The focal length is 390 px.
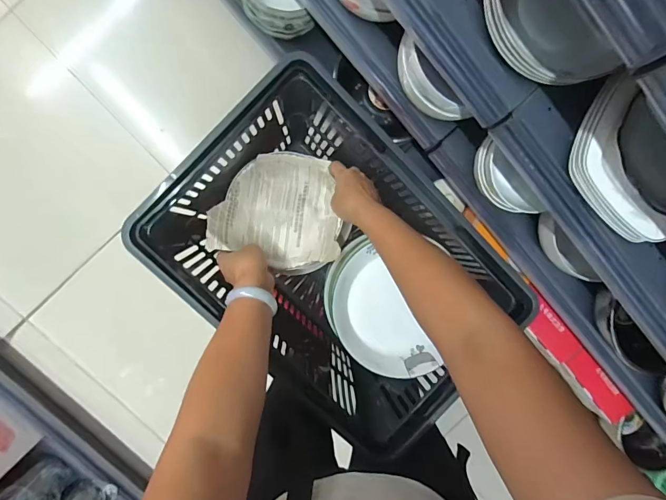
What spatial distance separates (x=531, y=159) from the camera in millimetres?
538

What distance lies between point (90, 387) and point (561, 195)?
1291 mm

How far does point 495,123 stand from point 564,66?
98mm

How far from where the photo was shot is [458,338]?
0.352 m

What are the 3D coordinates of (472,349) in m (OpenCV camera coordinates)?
(0.120, 0.085, 0.335)

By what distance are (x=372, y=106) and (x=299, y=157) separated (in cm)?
43.6

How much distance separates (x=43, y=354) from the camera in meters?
1.125

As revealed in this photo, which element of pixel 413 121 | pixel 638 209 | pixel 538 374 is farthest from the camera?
pixel 413 121

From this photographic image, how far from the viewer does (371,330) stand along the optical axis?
58.2 centimetres

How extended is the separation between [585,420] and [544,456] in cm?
4.4

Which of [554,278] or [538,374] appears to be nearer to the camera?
[538,374]

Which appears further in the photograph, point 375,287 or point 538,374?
point 375,287

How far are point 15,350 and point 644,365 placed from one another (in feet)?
4.940

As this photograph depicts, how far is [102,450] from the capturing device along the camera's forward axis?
1076 millimetres

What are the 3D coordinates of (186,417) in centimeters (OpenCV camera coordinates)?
(-12.6, 14.5, 33.7)

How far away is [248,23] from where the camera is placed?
932mm

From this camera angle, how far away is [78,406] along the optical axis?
1.112 m

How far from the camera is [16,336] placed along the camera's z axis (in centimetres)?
109.0

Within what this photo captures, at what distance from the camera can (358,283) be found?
588 mm

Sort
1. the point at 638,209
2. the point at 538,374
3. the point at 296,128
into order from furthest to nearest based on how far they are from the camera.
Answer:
the point at 296,128, the point at 638,209, the point at 538,374

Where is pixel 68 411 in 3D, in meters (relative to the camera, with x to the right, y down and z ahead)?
(-0.737, 0.449, 1.088)

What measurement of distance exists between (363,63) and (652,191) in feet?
1.726

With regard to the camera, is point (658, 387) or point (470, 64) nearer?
point (470, 64)
